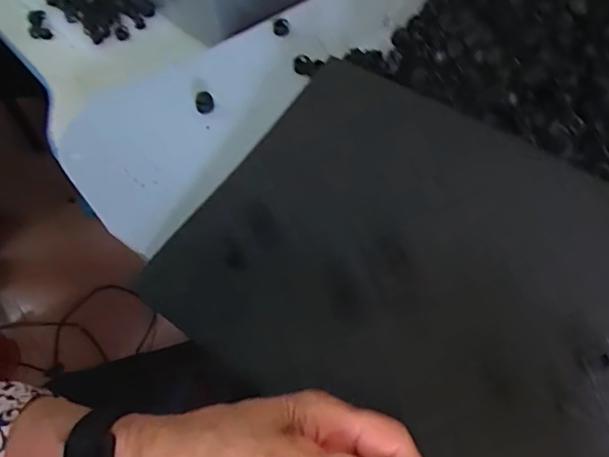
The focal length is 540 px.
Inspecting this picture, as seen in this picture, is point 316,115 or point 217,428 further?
point 316,115

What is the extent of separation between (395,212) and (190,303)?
0.173 m

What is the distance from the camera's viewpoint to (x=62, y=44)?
2.117 ft

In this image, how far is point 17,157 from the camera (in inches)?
53.96

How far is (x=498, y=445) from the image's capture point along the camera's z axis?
316 millimetres

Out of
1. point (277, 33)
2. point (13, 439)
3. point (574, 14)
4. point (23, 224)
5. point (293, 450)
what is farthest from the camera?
point (23, 224)

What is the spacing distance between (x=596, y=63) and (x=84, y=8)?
55.4cm

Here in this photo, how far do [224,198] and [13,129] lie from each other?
116.6cm

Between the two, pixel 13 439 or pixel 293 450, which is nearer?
pixel 293 450

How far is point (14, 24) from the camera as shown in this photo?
657mm

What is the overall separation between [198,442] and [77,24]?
557 mm

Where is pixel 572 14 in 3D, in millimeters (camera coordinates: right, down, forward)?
(201, -160, 405)

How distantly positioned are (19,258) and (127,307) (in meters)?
0.263

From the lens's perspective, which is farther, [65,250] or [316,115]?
[65,250]

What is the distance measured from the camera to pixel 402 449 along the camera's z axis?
270 millimetres

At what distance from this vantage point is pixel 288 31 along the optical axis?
539 mm

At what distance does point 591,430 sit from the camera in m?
0.307

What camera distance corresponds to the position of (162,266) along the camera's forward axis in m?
0.396

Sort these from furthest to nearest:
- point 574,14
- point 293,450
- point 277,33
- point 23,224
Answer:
point 23,224, point 277,33, point 574,14, point 293,450

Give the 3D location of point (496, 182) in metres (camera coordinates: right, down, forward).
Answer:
(0.137, -0.032, 0.385)

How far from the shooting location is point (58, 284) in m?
1.157

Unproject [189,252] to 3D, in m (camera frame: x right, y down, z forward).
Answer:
(-0.084, 0.018, 0.400)

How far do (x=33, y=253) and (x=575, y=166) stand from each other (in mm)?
1102
